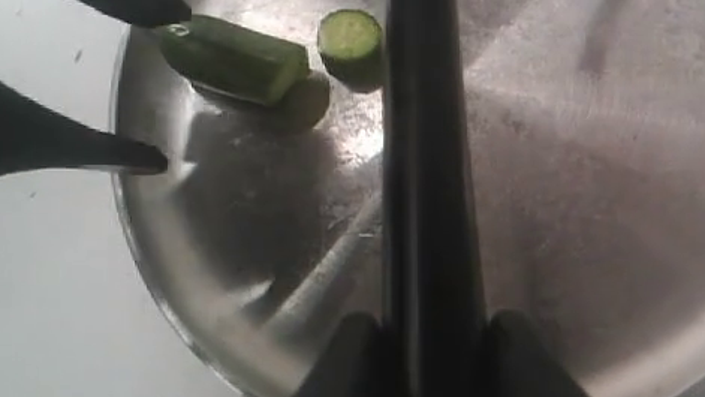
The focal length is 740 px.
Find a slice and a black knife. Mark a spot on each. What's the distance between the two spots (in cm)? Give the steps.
Slice: pixel (348, 35), depth ~ 25.8 cm
Black knife: pixel (419, 102), depth ~ 13.3 cm
Offset across the image ~ 4.8 cm
Depth offset = 25.8 - 13.3 = 12.5 cm
Distance = sqrt(offset across the image**2 + depth offset**2) = sqrt(4.8**2 + 12.5**2) = 13.4 cm
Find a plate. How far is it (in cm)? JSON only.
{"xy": [659, 177], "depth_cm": 24.6}
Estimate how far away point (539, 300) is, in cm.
24.2
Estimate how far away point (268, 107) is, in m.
0.275
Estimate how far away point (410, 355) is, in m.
0.114
